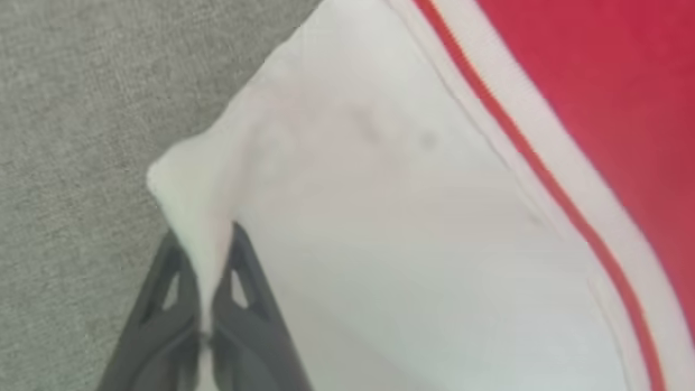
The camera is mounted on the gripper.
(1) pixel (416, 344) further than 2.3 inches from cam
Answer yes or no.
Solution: yes
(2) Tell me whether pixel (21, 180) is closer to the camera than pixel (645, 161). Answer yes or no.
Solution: yes
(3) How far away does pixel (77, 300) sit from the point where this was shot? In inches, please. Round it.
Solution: roughly 5 inches
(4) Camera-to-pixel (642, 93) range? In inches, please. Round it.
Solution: roughly 6 inches
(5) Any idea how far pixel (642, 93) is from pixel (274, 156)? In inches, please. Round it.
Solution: roughly 4 inches
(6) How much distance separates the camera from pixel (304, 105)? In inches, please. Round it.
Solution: roughly 6 inches
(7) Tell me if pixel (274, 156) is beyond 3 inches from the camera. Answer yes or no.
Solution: yes
